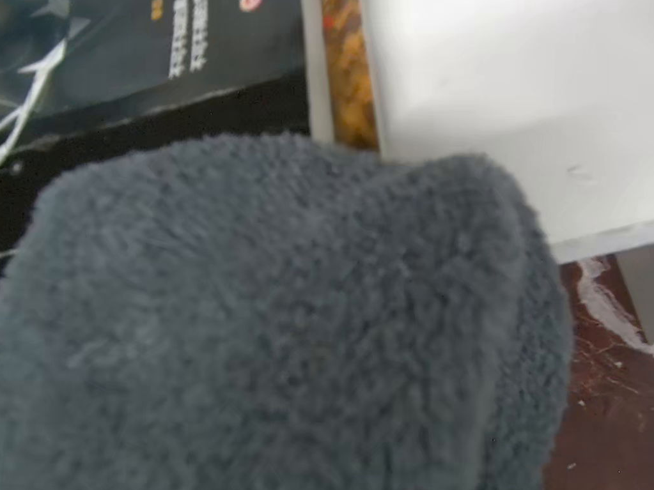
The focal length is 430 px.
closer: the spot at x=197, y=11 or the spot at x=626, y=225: the spot at x=626, y=225
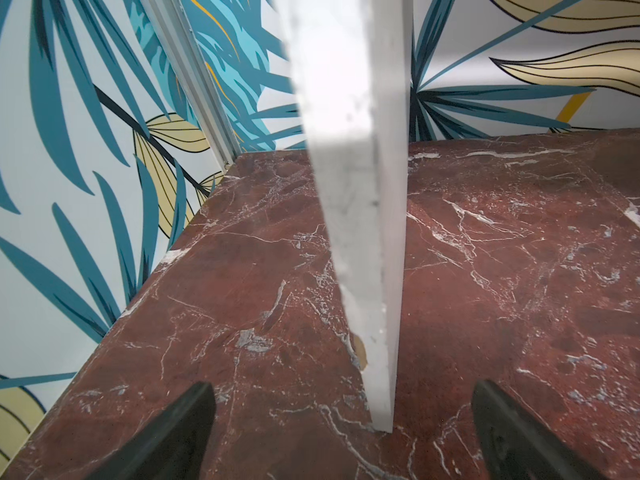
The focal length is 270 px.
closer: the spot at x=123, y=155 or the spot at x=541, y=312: the spot at x=541, y=312
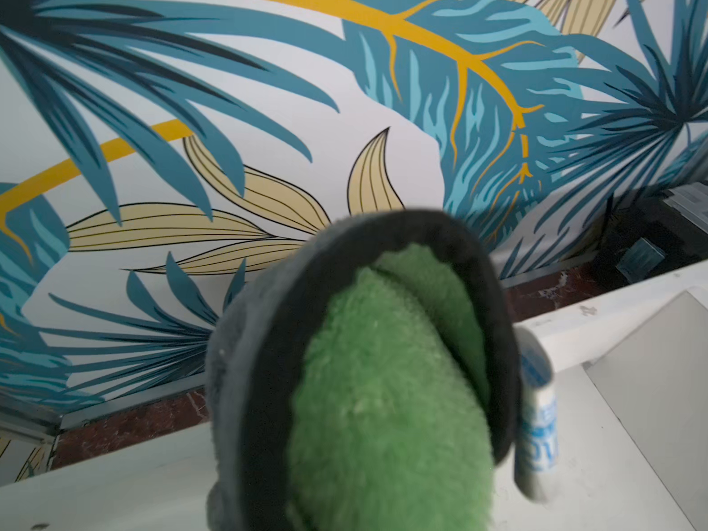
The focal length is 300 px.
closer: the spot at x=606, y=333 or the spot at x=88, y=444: the spot at x=606, y=333
